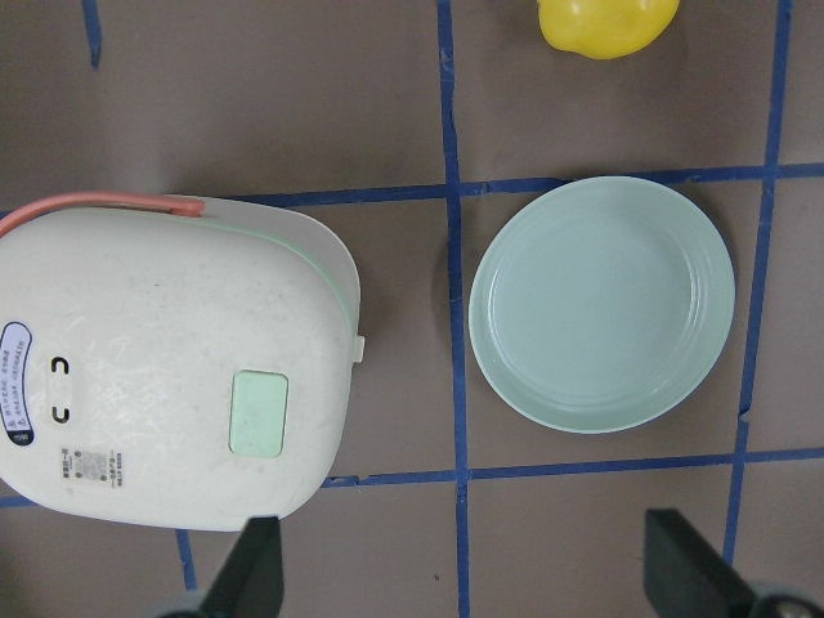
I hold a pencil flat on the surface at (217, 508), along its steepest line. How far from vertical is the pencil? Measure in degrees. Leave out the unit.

75

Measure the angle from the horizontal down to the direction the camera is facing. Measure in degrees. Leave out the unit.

74

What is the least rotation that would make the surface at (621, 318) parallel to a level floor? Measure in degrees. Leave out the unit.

2

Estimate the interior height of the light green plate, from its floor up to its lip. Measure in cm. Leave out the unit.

1.3

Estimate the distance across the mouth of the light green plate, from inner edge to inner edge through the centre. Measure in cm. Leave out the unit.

18.6

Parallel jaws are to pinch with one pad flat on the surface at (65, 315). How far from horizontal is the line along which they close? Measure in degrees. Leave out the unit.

84

